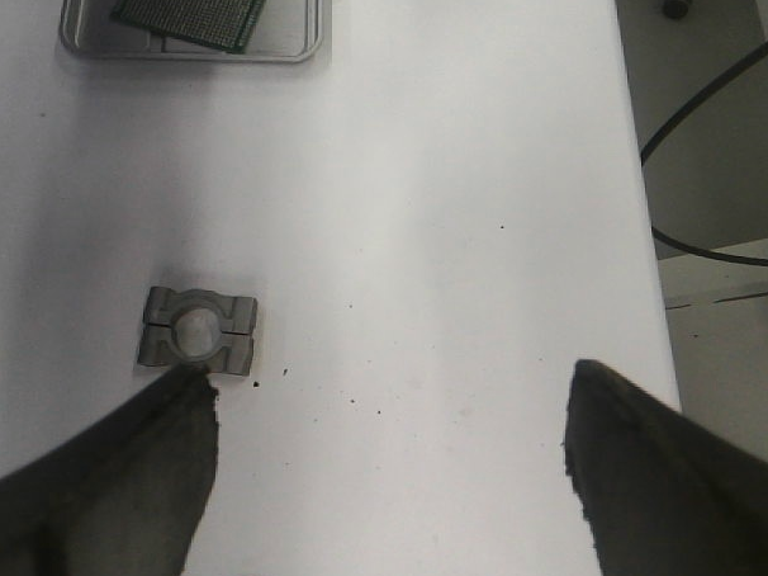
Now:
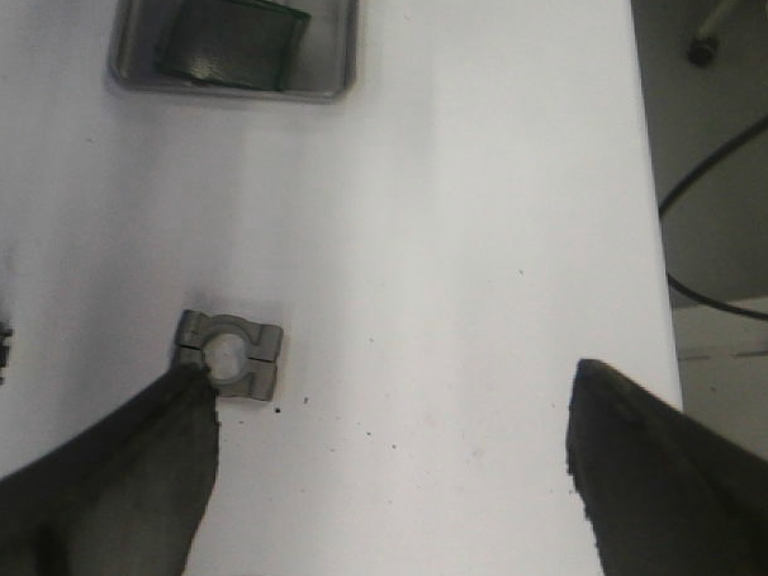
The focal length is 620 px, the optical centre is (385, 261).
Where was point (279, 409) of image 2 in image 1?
[257, 382]
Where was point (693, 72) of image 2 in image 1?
[669, 24]
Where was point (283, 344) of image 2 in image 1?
[258, 316]
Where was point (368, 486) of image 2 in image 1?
[353, 454]
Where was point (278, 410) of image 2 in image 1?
[256, 384]
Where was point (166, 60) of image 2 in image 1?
[120, 25]
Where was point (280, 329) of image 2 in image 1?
[255, 300]
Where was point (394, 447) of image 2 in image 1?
[378, 413]
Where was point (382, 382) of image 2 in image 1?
[363, 349]
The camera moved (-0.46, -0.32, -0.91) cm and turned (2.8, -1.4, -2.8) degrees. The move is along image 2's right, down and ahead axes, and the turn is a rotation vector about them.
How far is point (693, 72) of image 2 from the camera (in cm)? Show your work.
Match in image 1: (669, 24)
Lens distortion: small
Without the rotation = (669, 24) rotated by (-2.8, 1.4, 2.8) degrees = (693, 70)
Shift in y = 70 - 72 = -2 px, too small to triangulate
Depth: about 130.3 cm
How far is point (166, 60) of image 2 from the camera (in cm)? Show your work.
Match in image 1: (120, 25)
Lens distortion: small
Without the rotation = (120, 25) rotated by (-2.8, 1.4, 2.8) degrees = (153, 49)
Shift in x = 153 - 166 = -13 px
Pixels from centre = 153 - 385 = -232 px
Depth = (focal length * move right - pixels from centre * move ahead) / shift = (620 * (-0.46) - (-232) * (-0.91)) / (-13) = (-285.2 - 211.12) / (-13) = -496.32 / (-13) = 38.2 cm
